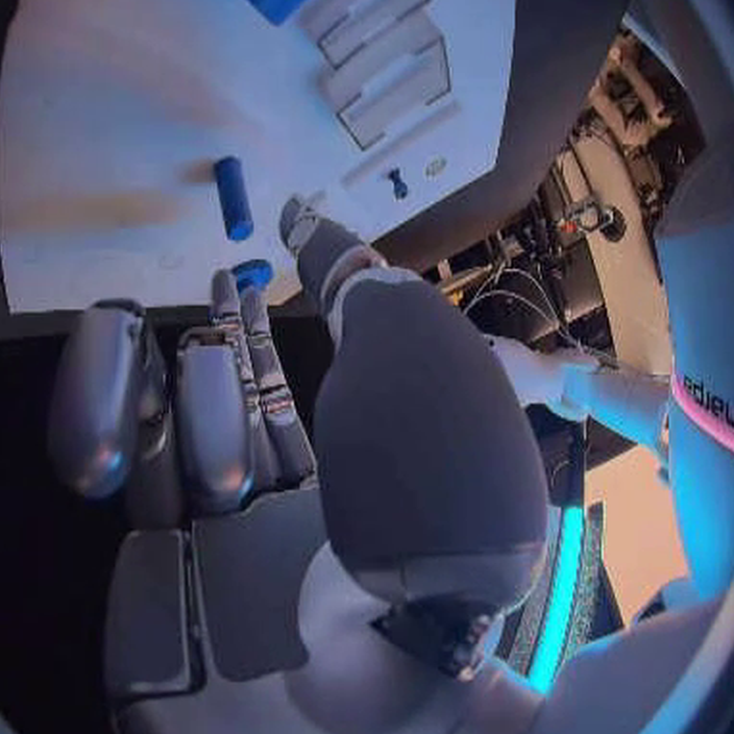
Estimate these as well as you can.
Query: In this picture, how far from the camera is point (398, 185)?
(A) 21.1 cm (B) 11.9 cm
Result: (A) 21.1 cm
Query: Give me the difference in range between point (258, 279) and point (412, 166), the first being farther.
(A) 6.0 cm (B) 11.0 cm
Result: (A) 6.0 cm
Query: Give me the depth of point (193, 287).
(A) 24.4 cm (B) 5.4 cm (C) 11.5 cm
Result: (A) 24.4 cm
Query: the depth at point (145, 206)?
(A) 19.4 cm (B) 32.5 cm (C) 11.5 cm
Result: (C) 11.5 cm
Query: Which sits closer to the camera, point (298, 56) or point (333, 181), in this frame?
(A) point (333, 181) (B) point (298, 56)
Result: (B) point (298, 56)
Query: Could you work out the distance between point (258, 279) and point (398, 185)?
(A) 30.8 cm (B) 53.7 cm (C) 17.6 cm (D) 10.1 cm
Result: (C) 17.6 cm
